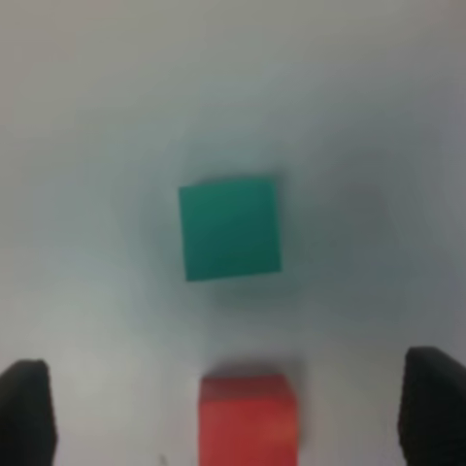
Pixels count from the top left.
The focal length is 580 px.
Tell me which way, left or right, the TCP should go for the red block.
To bring the tool in line with the red block, nudge it right.
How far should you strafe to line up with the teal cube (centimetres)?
I need to move sideways to line up with the teal cube, and the move is 0.8 cm to the right.
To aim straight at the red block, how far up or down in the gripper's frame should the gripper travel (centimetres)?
The up/down move of the end effector in its own frame that lines it up with the red block is 7.8 cm down.
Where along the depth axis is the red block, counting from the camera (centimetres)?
The depth of the red block is 23.0 cm.
